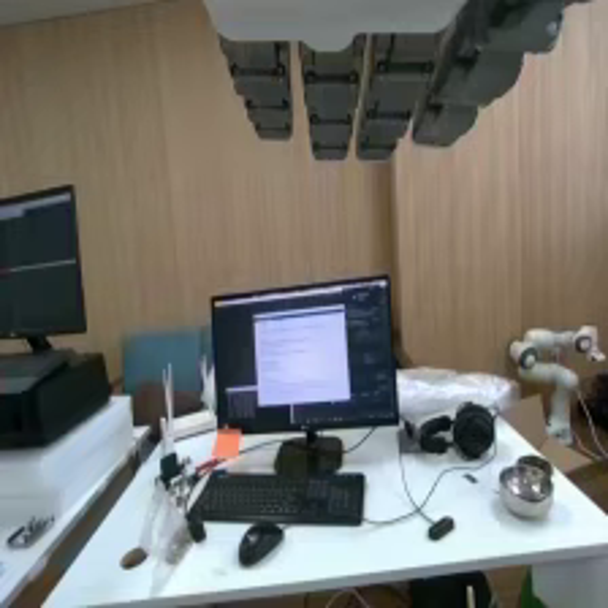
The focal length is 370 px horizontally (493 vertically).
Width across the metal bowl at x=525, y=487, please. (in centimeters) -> It measures about 10 cm.
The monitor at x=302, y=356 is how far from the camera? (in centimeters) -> It's roughly 111 cm from the lens.
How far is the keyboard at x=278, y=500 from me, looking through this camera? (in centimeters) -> I'd say 95 cm.
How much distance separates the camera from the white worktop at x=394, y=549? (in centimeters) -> I'd say 78 cm.
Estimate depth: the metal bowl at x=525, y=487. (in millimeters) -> The depth is 839 mm.
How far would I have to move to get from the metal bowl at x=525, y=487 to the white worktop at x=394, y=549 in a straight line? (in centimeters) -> Close to 32 cm.
